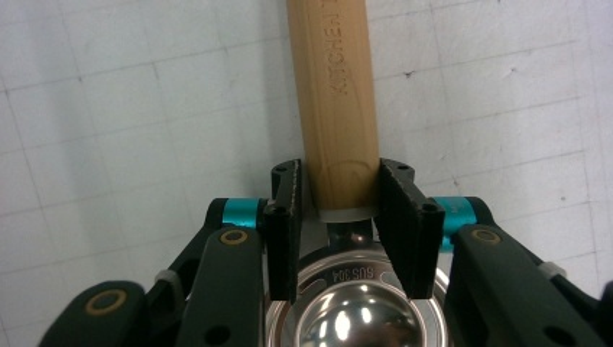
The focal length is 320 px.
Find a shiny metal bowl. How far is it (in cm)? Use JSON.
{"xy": [352, 310], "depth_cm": 8.9}
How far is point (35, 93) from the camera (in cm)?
10.1
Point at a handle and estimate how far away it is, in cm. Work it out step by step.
Pixel: (328, 25)
Opposite edges: (301, 112), (373, 105)
Span in the image = √((373 - 301)² + (112 - 105)²) = 72 px
Real span ≈ 1.9 cm
Depth = focal length · real span / span in the image = 320 · 1.9 / 72 = 8.4 cm
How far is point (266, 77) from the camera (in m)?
0.10
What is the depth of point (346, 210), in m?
0.08
